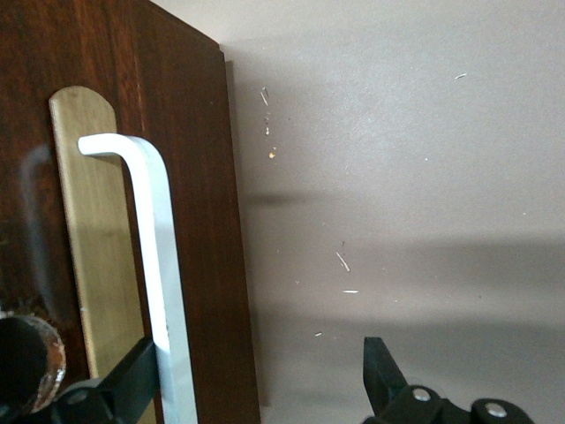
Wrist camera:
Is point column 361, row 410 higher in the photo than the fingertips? no
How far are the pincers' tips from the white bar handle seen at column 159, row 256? 6.7 centimetres
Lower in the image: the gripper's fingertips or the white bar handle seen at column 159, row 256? the gripper's fingertips
